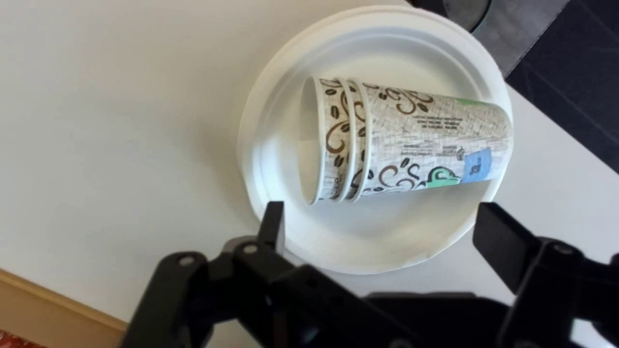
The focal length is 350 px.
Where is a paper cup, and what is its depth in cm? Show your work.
Location: (327, 129)
Edges: (326, 79), (326, 198)
Apparent size = 198 − 79 = 119 px
Physical size ≈ 7.6 cm
Distance = focal length × physical size / apparent size = 350 × 7.6 / 119 = 22.4 cm
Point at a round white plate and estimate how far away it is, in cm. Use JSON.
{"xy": [394, 46], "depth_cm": 26.9}
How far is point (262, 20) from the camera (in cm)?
26.6
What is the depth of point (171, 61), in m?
0.27
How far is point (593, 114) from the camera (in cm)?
116.4
